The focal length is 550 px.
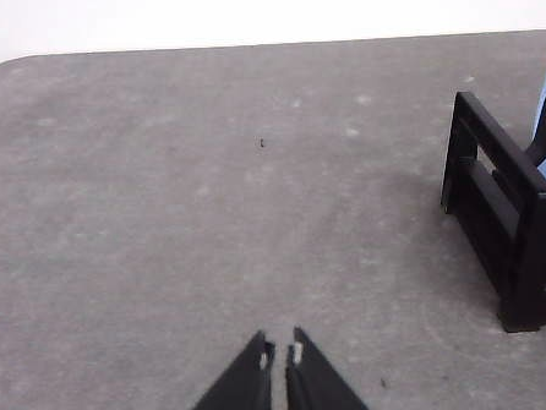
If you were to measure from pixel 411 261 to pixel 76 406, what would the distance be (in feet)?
0.644

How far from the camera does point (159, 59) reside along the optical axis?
69.2 cm

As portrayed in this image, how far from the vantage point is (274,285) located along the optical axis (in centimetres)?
31.8

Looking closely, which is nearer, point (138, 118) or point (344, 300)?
point (344, 300)

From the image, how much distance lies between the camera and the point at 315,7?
69.2 cm

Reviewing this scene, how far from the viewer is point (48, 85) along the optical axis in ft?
2.095

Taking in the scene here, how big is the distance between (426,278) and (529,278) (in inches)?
2.55

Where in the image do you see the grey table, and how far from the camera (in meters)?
[116,227], 0.382 meters

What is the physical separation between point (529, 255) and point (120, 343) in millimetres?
205

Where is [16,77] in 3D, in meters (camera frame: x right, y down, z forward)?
(-0.304, -0.151, 0.669)

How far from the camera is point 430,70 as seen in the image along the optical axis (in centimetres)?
59.7

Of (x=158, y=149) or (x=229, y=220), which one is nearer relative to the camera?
(x=229, y=220)

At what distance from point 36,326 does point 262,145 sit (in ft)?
0.785

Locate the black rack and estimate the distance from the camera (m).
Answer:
(533,227), 0.245 m

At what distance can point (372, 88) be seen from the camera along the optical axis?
56.3 centimetres

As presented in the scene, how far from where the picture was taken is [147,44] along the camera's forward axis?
725mm

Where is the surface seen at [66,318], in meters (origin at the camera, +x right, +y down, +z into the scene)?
(-0.113, 0.063, 0.308)

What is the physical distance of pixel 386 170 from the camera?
1.386 ft

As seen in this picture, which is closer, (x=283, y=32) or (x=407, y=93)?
(x=407, y=93)
